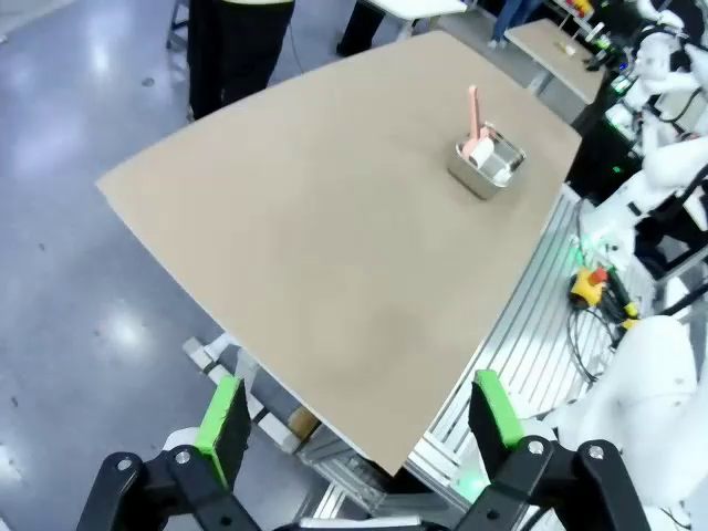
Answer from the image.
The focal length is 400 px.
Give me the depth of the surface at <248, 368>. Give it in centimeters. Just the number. 48.6
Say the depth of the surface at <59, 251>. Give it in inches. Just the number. 47.5
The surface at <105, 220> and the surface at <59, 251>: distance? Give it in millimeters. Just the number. 224
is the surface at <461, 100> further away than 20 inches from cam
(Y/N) Y
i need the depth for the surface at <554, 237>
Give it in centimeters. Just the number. 92.3
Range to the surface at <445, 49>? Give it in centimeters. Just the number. 124.5
